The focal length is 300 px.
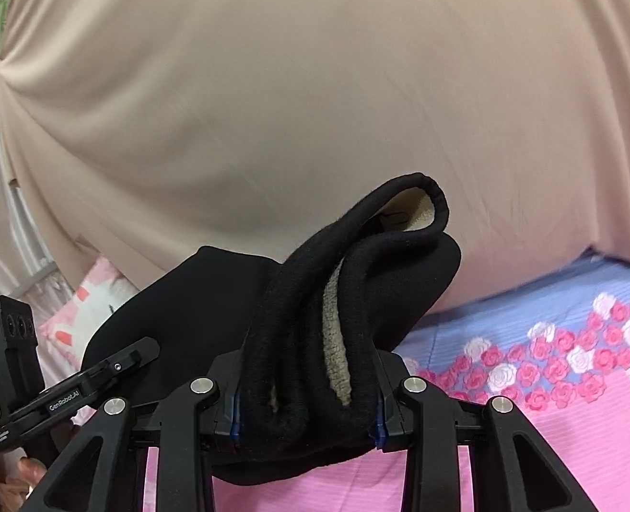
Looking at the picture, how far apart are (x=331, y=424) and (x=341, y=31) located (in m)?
0.249

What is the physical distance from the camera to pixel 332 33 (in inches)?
7.31

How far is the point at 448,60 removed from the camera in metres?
0.180

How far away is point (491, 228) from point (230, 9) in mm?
312

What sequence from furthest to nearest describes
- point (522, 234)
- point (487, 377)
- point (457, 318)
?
point (457, 318)
point (487, 377)
point (522, 234)

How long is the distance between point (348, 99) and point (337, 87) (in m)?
0.014

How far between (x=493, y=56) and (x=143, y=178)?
0.407 metres

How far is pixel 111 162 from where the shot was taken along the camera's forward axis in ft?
1.088

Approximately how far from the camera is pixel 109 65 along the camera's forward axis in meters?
0.230

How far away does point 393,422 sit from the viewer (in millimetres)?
68

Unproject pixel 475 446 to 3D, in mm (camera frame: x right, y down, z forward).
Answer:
(48, 56, 65)

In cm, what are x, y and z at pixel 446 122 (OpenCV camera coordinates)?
(10.8, -10.9, 20.9)

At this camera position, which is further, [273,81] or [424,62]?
[273,81]

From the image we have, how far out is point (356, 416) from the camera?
0.239 ft

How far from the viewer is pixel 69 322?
62.3 cm

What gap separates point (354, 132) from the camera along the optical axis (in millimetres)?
233

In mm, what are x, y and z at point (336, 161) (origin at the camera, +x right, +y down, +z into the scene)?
(19, -83, 253)

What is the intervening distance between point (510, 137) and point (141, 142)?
38.6 cm

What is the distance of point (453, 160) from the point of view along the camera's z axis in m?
0.225

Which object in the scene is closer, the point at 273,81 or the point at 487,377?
the point at 273,81

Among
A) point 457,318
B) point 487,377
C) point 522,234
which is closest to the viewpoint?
point 522,234

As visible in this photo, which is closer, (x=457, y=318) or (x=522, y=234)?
(x=522, y=234)

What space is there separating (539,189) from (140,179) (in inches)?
18.09
